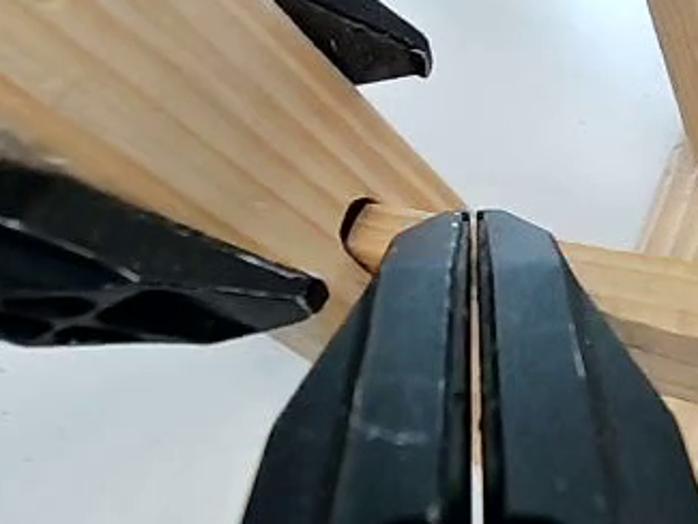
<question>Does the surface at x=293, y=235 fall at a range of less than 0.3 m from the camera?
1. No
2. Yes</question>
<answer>2</answer>
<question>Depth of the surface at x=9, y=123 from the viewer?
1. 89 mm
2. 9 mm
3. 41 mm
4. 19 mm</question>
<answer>1</answer>
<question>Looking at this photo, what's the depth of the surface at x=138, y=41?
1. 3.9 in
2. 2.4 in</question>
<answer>1</answer>
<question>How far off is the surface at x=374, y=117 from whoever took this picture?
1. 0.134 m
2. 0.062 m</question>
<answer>1</answer>
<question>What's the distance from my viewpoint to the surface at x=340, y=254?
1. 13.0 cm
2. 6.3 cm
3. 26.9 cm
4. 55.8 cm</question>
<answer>1</answer>
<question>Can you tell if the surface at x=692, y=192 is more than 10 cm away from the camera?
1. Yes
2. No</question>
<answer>1</answer>
